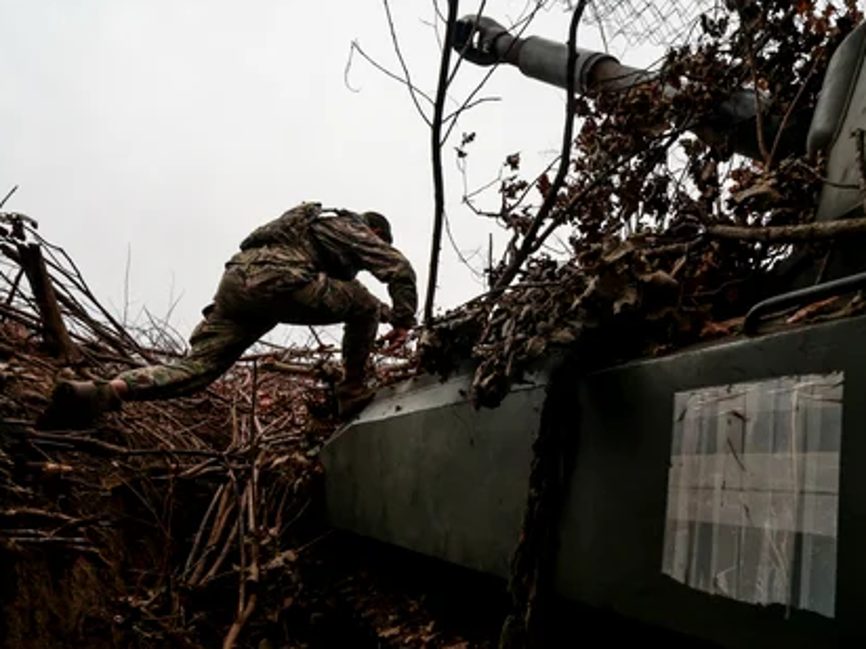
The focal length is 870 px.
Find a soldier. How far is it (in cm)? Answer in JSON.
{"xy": [272, 299], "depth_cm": 351.7}
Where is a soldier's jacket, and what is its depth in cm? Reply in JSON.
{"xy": [333, 253], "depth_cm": 374.3}
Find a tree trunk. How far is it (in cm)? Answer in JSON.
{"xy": [47, 305], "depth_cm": 348.3}
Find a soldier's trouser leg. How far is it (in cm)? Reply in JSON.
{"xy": [198, 362], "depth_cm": 355.3}
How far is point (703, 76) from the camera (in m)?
3.019
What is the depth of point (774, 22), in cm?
295.4
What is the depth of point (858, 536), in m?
1.249
